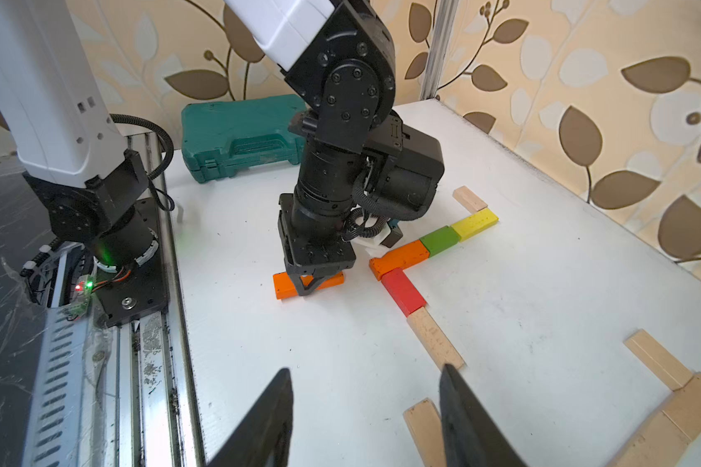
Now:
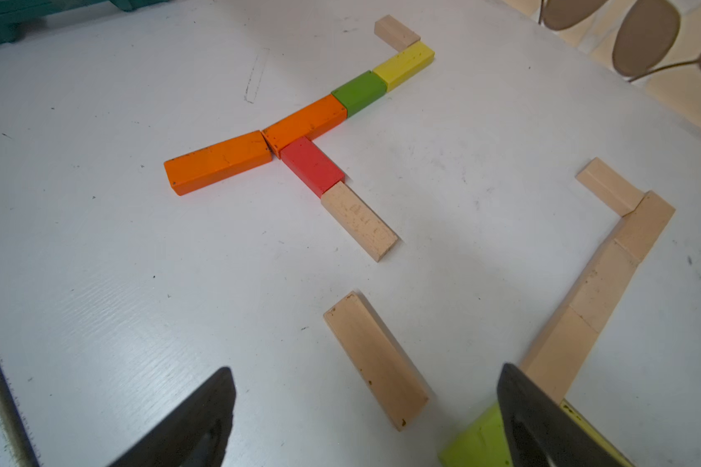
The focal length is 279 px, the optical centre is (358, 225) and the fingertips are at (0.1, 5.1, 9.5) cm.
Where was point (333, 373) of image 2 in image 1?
[406, 464]
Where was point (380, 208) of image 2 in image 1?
[451, 334]
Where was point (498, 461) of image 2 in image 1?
out of view
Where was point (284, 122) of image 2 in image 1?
[386, 255]
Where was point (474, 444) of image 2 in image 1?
out of view
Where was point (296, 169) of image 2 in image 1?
[391, 291]
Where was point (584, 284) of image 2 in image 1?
[632, 447]
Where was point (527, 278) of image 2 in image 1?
[576, 426]
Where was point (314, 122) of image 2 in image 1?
[406, 258]
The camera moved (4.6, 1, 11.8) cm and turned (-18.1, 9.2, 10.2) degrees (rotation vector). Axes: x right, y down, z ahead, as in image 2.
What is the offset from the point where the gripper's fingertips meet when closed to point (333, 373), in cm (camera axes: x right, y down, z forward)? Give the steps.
In image 1: (406, 464)
Lens distortion: small, but non-square pixels can throw off triangulation
Depth ≈ 20.9 cm
Right of the camera ≈ -1.9 cm
Down from the camera ≈ 10.4 cm
From the fingertips = (right, down, depth) - fingertips = (-1.9, 10.4, 20.9) - (0.1, 5.1, 9.5) = (-2.0, 5.3, 11.4) cm
If I closed now, would that point be between the fingertips? no
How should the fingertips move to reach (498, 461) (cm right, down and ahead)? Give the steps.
In image 1: out of view, so can't triangulate
Depth ≈ 18.3 cm
Right of the camera ≈ 9.1 cm
Down from the camera ≈ 14.5 cm
From the fingertips = (right, down, depth) - fingertips = (9.1, 14.5, 18.3) - (0.1, 5.1, 9.5) = (9.0, 9.4, 8.8) cm
If I closed now, would that point be between the fingertips? no
